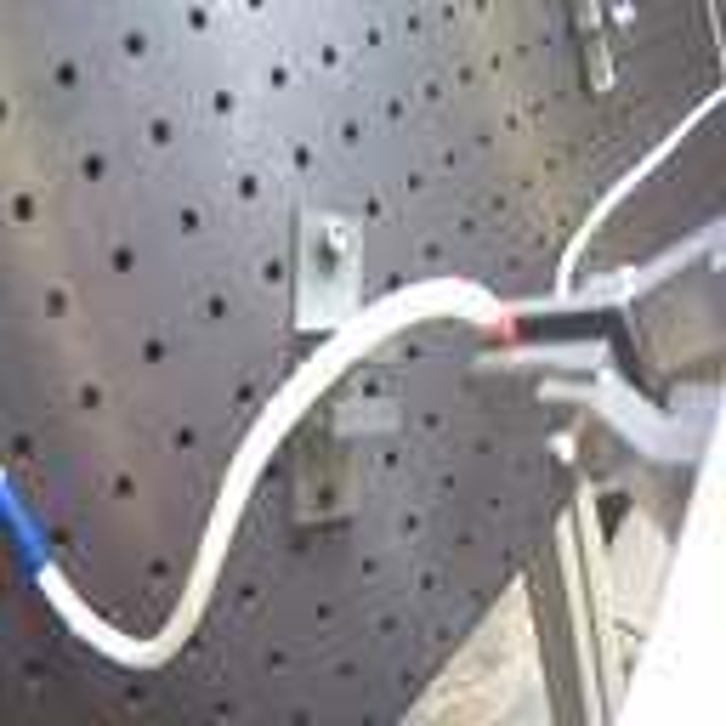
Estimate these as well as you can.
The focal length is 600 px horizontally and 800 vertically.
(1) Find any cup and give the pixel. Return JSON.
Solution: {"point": null}
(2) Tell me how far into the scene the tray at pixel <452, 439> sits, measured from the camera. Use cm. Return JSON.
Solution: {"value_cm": null}
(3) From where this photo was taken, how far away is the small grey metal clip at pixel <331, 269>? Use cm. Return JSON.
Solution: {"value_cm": 22.2}
